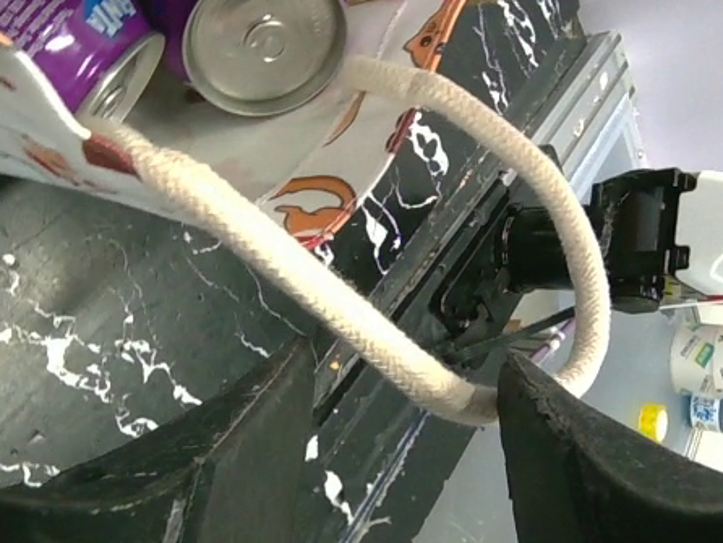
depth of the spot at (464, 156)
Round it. 44 centimeters from the camera.
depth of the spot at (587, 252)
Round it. 17 centimeters from the camera.
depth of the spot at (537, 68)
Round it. 52 centimeters from the camera.
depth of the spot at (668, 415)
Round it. 74 centimeters from the camera.
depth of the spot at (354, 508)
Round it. 37 centimeters from the camera.
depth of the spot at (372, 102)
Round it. 20 centimeters from the camera.
